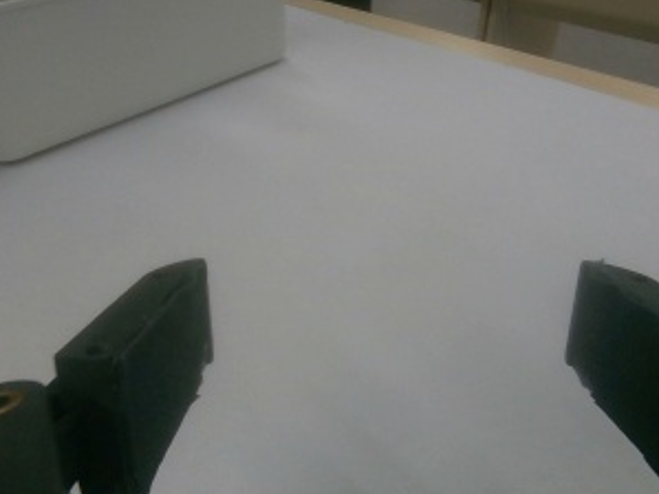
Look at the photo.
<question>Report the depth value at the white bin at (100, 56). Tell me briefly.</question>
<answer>32.8 centimetres.</answer>
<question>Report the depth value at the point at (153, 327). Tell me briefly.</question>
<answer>7.4 centimetres.</answer>
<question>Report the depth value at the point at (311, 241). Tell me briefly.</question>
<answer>26.0 centimetres.</answer>
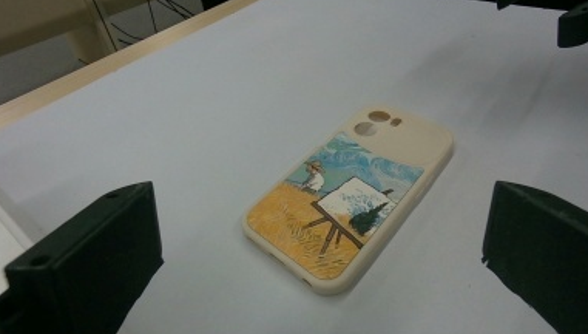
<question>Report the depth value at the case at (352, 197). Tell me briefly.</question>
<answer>22.5 centimetres.</answer>
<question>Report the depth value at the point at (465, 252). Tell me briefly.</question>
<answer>20.2 centimetres.</answer>
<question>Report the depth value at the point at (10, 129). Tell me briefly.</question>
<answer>32.2 centimetres.</answer>
